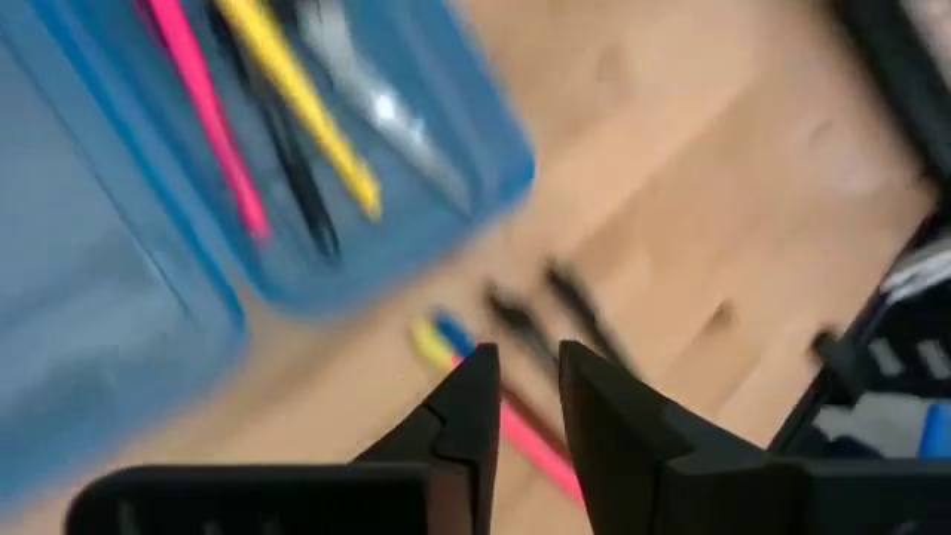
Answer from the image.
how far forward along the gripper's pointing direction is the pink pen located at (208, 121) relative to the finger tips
about 11.4 cm
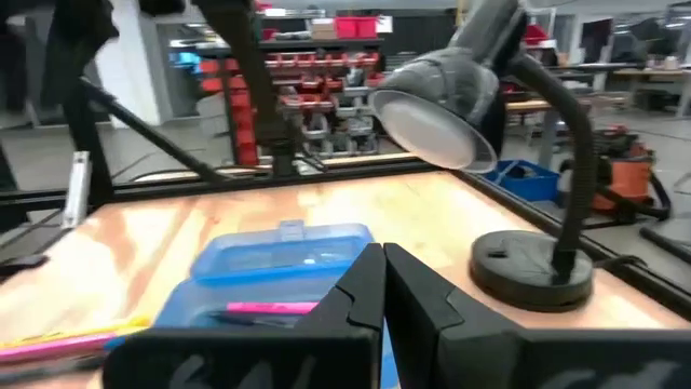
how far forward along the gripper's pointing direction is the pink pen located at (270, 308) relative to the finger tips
about 18.9 cm
